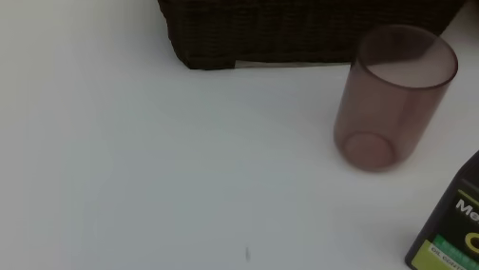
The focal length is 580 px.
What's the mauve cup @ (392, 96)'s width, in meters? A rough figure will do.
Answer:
My estimate is 0.07 meters.
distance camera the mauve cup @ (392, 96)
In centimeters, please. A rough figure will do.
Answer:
About 41 centimeters from the camera.
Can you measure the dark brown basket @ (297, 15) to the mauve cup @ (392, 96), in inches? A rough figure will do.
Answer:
About 5 inches apart.
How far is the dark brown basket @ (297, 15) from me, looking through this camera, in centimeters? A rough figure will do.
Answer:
Its depth is about 50 centimeters.
